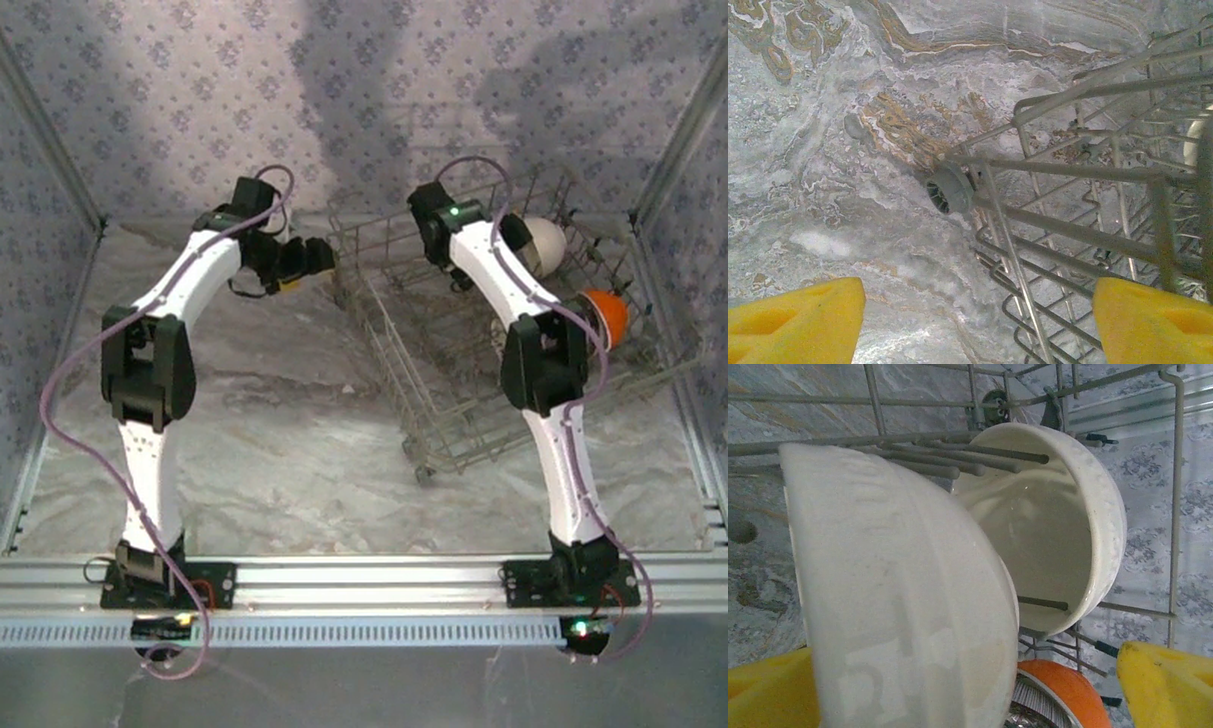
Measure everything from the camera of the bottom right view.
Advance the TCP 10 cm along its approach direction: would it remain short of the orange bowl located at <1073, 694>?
No
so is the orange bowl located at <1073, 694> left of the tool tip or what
No
